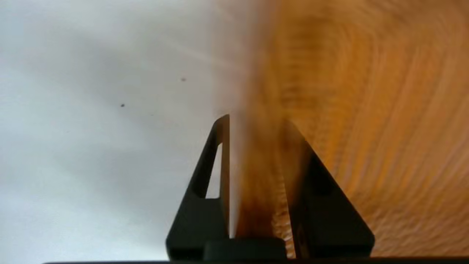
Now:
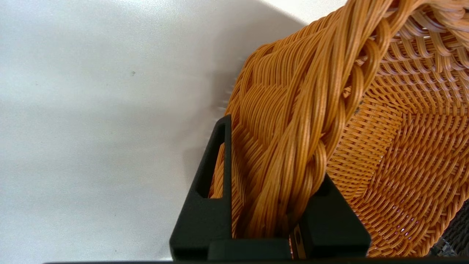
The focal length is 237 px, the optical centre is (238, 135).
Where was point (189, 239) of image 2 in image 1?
on the gripper
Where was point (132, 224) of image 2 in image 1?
out of view
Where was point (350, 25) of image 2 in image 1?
out of view
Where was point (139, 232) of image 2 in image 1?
out of view
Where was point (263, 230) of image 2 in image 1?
on the gripper
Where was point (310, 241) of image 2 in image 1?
on the gripper
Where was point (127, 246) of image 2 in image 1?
out of view
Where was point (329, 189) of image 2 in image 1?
on the gripper
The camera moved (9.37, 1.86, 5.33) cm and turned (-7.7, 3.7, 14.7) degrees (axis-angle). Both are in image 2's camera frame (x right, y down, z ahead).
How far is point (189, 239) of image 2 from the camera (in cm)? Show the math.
Match in image 1: it moves with the camera, so can't triangulate
Depth by eye: about 6.7 cm
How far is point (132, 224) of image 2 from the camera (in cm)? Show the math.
Match in image 1: out of view, so can't triangulate
Depth by eye: about 16.3 cm
